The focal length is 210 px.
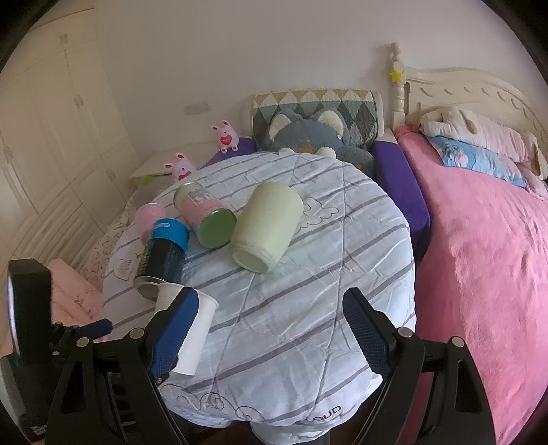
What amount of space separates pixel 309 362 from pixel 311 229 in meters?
0.187

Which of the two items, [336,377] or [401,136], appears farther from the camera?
[401,136]

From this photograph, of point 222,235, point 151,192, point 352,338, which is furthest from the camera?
point 151,192

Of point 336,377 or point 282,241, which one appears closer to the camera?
point 336,377

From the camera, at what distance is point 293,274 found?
0.845 feet

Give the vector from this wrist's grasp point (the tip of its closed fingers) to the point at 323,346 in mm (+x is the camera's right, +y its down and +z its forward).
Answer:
(53, 77, 58)

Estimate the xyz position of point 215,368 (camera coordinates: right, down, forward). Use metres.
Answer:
(-0.058, 0.142, 0.187)

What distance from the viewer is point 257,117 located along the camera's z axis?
1.029 meters

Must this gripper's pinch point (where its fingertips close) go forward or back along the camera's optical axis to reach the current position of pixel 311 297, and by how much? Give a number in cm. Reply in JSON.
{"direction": "forward", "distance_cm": 10.2}

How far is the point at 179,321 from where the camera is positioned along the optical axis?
8.7 centimetres

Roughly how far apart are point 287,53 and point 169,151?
1282 mm

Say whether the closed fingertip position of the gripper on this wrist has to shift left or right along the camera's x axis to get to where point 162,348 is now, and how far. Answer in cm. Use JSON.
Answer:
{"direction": "left", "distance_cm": 4.4}

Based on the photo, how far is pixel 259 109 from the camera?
100.9 cm

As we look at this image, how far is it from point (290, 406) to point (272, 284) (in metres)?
0.147

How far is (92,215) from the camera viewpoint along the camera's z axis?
1398mm

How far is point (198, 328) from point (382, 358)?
0.177 m

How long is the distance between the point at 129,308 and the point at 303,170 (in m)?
0.423

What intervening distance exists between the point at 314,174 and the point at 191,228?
26.5 cm

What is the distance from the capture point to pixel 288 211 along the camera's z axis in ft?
0.868

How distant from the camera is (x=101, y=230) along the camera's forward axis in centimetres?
151.3

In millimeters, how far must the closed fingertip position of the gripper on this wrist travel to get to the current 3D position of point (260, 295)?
123

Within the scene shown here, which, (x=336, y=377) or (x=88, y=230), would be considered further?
(x=88, y=230)

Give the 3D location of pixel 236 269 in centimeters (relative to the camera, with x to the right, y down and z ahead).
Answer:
(-4.7, 4.7, 28.5)

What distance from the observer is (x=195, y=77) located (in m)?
1.088

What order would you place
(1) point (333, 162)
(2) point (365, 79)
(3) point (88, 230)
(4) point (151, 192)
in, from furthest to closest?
(3) point (88, 230) → (4) point (151, 192) → (2) point (365, 79) → (1) point (333, 162)

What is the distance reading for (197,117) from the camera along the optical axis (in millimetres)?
1335

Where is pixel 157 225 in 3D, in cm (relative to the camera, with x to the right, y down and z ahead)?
(-17.0, -1.4, 28.6)
